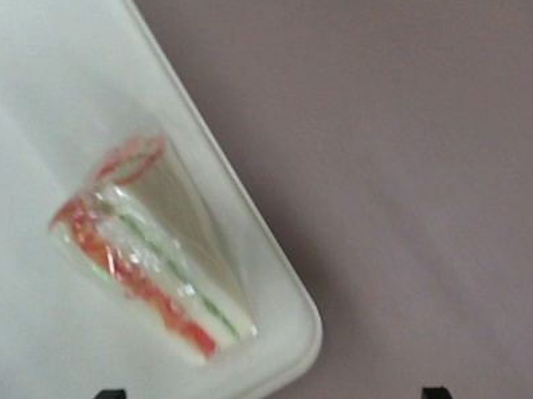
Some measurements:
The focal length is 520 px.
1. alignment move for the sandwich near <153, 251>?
7.1 cm to the left, then 2.2 cm up
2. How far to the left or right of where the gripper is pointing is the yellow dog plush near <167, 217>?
not found
